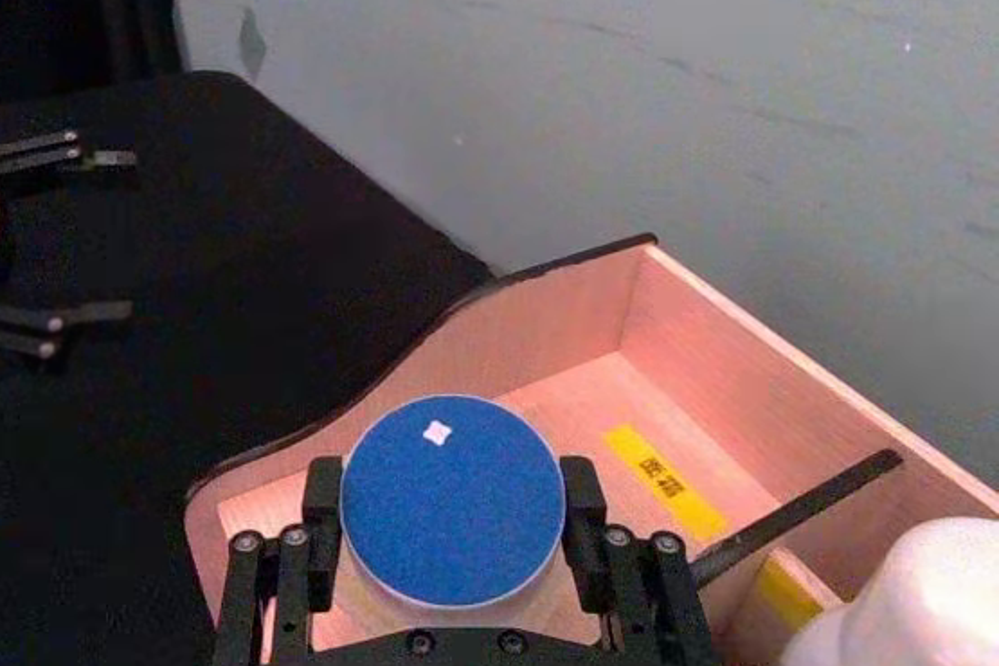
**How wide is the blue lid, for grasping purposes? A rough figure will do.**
46 mm

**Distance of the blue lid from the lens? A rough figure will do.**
147 mm

